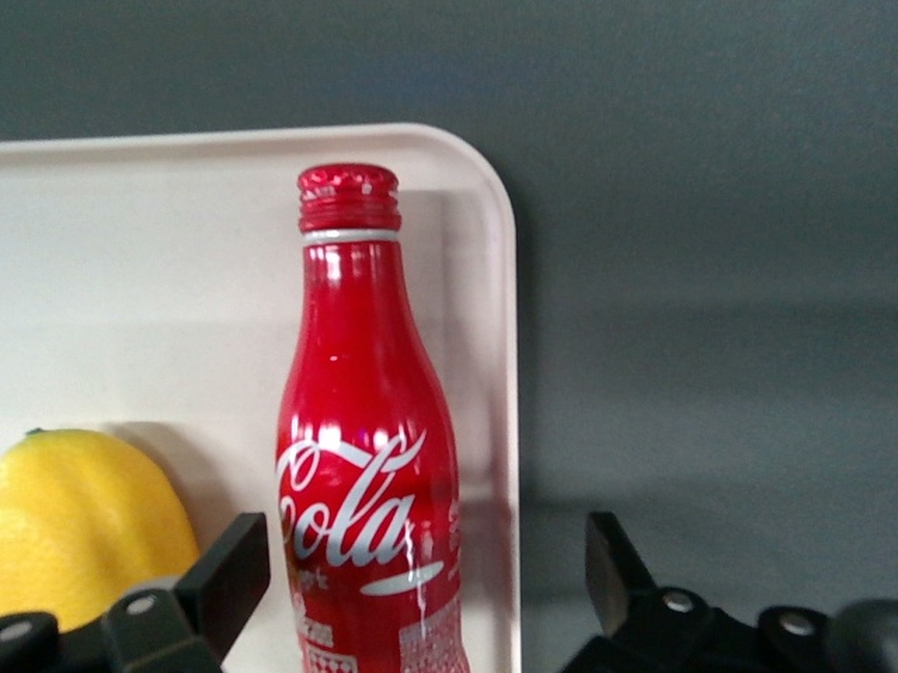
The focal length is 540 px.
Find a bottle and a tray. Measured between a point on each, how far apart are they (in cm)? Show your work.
Bottle: pixel (368, 478), depth: about 13.6 cm
Tray: pixel (169, 254), depth: about 19.0 cm
Gap in the image plane: about 10.2 cm
Depth gap = 19.0 - 13.6 = 5.4 cm
Straight-line distance = sqrt(gap in the image plane^2 + depth gap^2) = sqrt(10.2^2 + 5.4^2) = 11.5 cm
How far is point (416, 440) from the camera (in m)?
0.140
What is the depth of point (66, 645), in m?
0.093
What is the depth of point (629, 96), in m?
0.177
